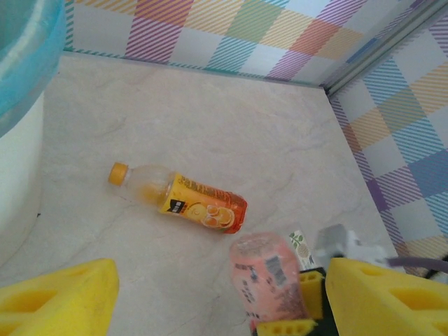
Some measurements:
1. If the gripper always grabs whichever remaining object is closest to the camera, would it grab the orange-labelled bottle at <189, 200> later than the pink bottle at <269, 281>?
yes
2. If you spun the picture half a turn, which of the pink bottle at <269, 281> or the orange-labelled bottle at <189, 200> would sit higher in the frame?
the pink bottle
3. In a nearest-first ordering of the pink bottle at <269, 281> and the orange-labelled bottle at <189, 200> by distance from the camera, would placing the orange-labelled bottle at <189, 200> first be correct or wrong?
wrong
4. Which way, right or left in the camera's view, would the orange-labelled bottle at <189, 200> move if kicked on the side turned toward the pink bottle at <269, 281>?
left
